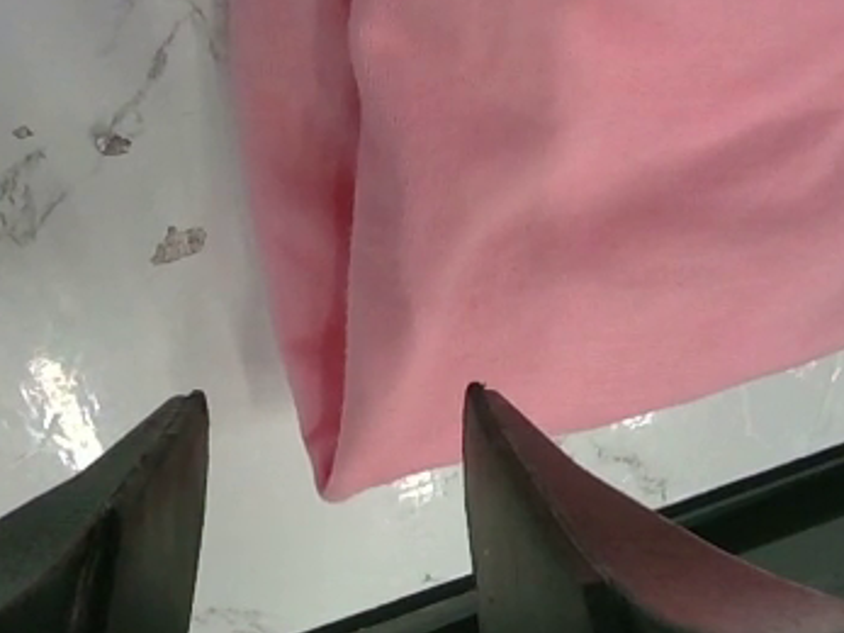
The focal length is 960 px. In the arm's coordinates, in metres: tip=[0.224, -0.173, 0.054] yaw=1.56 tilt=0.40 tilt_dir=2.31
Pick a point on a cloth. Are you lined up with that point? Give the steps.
Cloth: at (672, 71)
Going straight down, the gripper lands at: (279, 298)
Offset right in the picture ≈ 0.070 m
Offset up in the picture ≈ 0.038 m
Picture right, in the arm's axes = (cos(yaw), sin(yaw)) = (cos(1.56), sin(1.56)) = (0.011, 1.000)
Picture up, in the arm's axes = (-sin(yaw), cos(yaw)) = (-1.000, 0.011)
Move = offset right × picture right + offset up × picture up = 0.070 × (0.011, 1.000) + 0.038 × (-1.000, 0.011) = (-0.037, 0.070) m
Target = tip + move = (0.224, -0.173) + (-0.037, 0.070) = (0.187, -0.103) m
Length of the move = √((-0.037)² + 0.070²) = 0.079 m
Lined up (within 0.02 m)? 0.079 ≥ 0.02, so no
